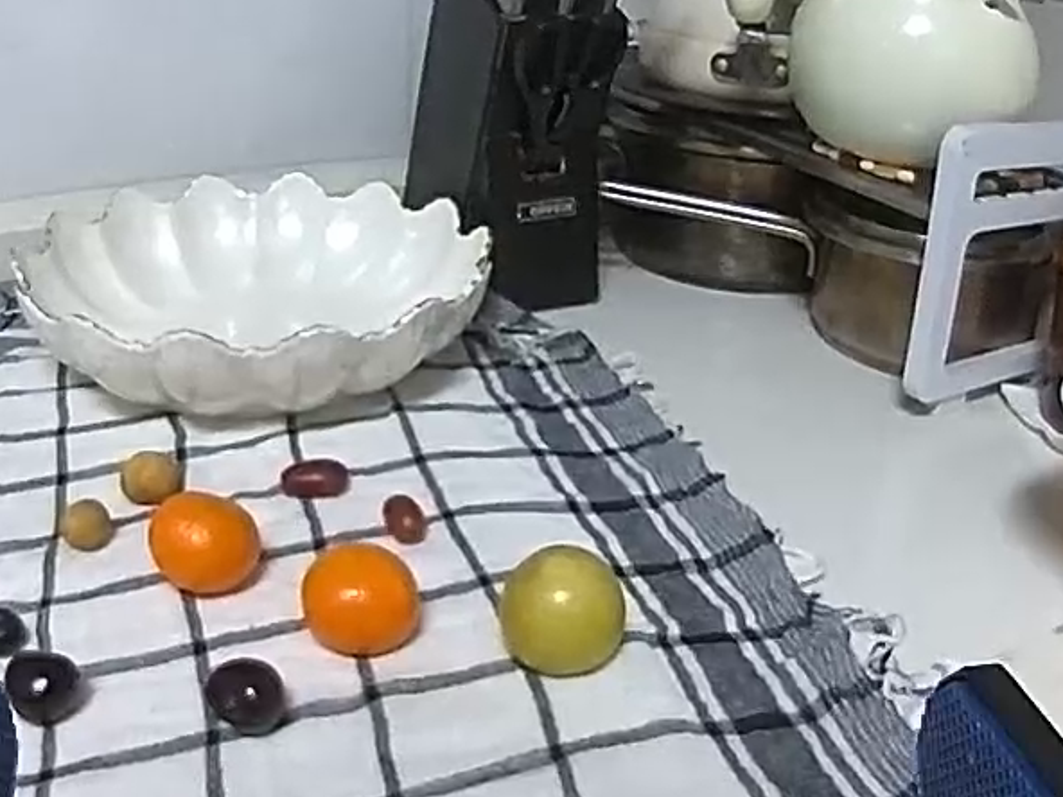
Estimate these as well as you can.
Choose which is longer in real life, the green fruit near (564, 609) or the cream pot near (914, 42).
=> The cream pot
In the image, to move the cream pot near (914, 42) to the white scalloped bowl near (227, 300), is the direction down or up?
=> Down
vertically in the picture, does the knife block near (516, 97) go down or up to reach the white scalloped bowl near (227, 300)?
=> Down
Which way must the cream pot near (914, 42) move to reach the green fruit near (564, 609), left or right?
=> Left
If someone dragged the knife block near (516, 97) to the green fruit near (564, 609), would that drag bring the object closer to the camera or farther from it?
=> Closer
